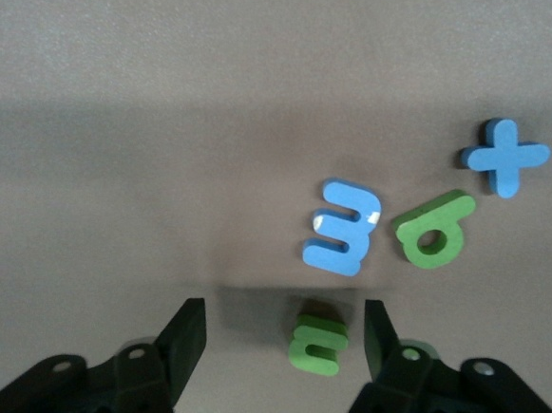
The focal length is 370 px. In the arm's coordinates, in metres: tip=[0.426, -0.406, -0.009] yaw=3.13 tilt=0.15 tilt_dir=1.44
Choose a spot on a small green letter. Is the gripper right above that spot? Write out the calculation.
Small green letter: pixel (318, 342)
Going straight down, the gripper lands at: (284, 326)
Error right in the picture: about 0.016 m
Error up in the picture: about -0.003 m
Picture right, in the arm's axes = (cos(yaw), sin(yaw)) = (cos(3.13), sin(3.13)) = (-1.000, 0.012)
Picture up, in the arm's axes = (-sin(yaw), cos(yaw)) = (-0.012, -1.000)
Move = error right * picture right + error up * picture up = 0.016 * (-1.000, 0.012) + (-0.003) * (-0.012, -1.000) = (-0.016, 0.003) m
Target = tip + move = (0.426, -0.406) + (-0.016, 0.003) = (0.410, -0.403) m
Distance to move = sqrt((-0.016)^2 + 0.003^2) = 0.016 m
Lined up (within 0.02 m)? 0.016 < 0.02, so yes
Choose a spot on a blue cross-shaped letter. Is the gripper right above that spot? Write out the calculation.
Blue cross-shaped letter: pixel (505, 157)
Going straight down, the gripper lands at: (284, 326)
Error right in the picture: about 0.086 m
Error up in the picture: about 0.077 m
Picture right, in the arm's axes = (cos(yaw), sin(yaw)) = (cos(3.13), sin(3.13)) = (-1.000, 0.012)
Picture up, in the arm's axes = (-sin(yaw), cos(yaw)) = (-0.012, -1.000)
Move = error right * picture right + error up * picture up = 0.086 * (-1.000, 0.012) + 0.077 * (-0.012, -1.000) = (-0.087, -0.076) m
Target = tip + move = (0.426, -0.406) + (-0.087, -0.076) = (0.339, -0.482) m
Distance to move = sqrt((-0.087)^2 + (-0.076)^2) = 0.116 m
Lined up (within 0.02 m)? 0.116 >= 0.02, so no
